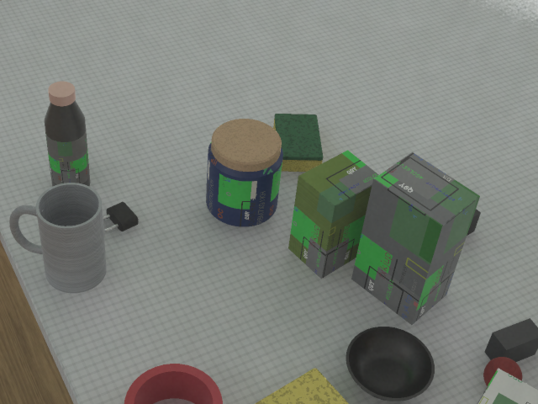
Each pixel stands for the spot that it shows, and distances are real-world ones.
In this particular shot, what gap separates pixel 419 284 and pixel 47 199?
41.3 cm

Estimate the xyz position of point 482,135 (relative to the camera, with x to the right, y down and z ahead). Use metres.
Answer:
(0.302, -0.093, 1.264)

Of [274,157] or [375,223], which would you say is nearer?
[375,223]

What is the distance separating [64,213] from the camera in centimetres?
100.5

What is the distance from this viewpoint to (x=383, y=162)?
3.955 ft

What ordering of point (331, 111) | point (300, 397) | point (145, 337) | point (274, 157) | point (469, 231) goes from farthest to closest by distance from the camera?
point (331, 111) → point (469, 231) → point (274, 157) → point (145, 337) → point (300, 397)

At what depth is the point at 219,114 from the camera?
1.250 m

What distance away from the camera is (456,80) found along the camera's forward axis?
1354 mm

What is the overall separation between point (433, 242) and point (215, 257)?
0.895 ft

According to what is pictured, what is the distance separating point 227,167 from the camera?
3.405 ft

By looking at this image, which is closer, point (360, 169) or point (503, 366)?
point (503, 366)

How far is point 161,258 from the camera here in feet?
3.452

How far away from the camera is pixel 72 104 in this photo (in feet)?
3.398

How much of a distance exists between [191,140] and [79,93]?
18.4cm

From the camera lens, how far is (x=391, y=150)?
1.226 metres

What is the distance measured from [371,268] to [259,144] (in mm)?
194

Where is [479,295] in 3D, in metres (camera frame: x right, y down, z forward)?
(0.247, 0.110, 1.051)
